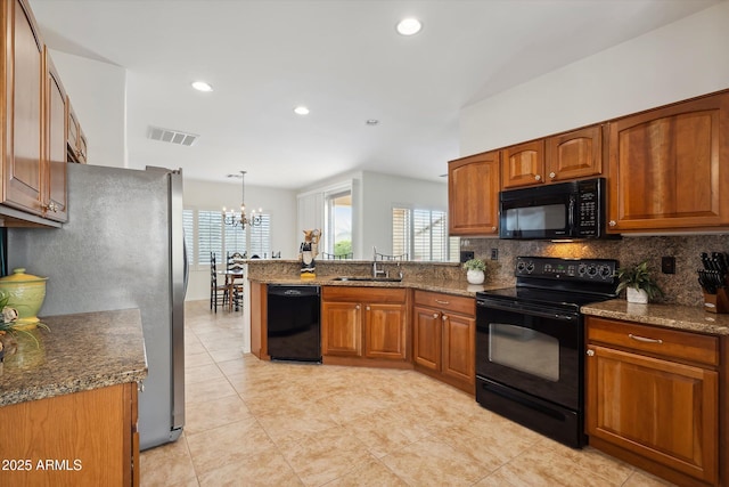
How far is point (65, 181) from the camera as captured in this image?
72.8 inches

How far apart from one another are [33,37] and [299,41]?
1.55 meters

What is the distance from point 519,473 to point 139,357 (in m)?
1.98

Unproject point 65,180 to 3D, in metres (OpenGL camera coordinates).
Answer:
(-1.62, 0.34, -1.85)

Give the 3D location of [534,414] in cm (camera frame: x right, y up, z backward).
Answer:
(115, -115, -230)

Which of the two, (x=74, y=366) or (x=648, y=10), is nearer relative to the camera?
(x=74, y=366)

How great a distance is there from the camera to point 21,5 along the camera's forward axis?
1.13 meters

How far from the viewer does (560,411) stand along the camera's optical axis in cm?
217

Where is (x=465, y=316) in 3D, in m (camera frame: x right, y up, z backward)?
(0.84, -0.60, -2.83)

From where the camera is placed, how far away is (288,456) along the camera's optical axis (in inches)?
79.9

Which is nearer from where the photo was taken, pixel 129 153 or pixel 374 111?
pixel 374 111

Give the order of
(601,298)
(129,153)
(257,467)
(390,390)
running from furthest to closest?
1. (129,153)
2. (390,390)
3. (601,298)
4. (257,467)

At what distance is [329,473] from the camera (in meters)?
1.87

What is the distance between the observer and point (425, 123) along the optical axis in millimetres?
4078

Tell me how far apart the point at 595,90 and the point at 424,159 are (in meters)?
3.19

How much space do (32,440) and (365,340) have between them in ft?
8.85

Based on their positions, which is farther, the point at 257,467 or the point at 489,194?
the point at 489,194

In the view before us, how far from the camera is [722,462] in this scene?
1.64 meters

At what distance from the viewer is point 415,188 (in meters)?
7.27

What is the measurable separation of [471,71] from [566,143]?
38.3 inches

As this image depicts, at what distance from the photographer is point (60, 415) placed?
1.01 m

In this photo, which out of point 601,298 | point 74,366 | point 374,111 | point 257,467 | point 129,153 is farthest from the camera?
point 129,153

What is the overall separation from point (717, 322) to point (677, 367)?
0.30m
